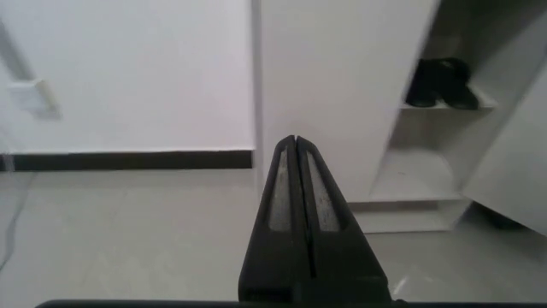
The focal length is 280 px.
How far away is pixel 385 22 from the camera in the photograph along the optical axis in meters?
0.34

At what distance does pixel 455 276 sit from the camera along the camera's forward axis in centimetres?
57.3

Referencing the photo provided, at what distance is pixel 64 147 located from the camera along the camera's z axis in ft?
2.27

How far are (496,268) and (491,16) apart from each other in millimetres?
501

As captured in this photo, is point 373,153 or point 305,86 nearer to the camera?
point 305,86

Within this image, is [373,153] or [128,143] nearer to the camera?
[373,153]

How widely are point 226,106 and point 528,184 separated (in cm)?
59.2

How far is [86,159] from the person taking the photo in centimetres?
70.8

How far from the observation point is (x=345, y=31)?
342mm

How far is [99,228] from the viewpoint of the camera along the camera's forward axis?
2.044ft

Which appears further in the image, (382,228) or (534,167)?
(382,228)

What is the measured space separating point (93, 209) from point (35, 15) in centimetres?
41.0

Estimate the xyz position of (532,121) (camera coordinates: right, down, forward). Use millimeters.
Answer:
(400, -54, 424)

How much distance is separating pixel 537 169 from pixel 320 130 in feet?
1.19

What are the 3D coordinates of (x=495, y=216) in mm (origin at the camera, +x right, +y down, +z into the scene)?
(546, 143, 674)

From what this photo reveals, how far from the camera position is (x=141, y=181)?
716mm

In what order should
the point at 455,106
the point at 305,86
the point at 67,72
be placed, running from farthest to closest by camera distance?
the point at 67,72
the point at 455,106
the point at 305,86

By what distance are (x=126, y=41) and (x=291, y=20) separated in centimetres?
39.4

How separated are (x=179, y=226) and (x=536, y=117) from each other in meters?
0.68

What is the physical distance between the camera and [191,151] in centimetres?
71.4

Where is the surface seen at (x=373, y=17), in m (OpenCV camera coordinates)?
(0.122, -0.168, 0.334)

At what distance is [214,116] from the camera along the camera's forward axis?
2.176 feet

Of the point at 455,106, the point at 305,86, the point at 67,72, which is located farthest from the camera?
the point at 67,72
